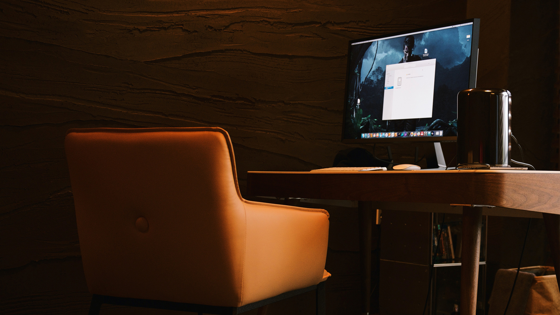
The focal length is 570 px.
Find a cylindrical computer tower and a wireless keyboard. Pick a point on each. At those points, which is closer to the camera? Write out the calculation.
Cylindrical computer tower: at (483, 126), depth ≈ 170.5 cm
Wireless keyboard: at (349, 169), depth ≈ 189.9 cm
Compare the depths: 170.5 < 189.9
Answer: cylindrical computer tower
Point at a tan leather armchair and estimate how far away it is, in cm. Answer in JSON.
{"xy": [186, 226], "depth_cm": 144.1}
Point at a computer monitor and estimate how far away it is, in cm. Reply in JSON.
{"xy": [409, 83], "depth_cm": 217.7}
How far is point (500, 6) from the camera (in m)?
2.69
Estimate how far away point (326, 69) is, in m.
2.81
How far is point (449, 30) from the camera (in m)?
2.11
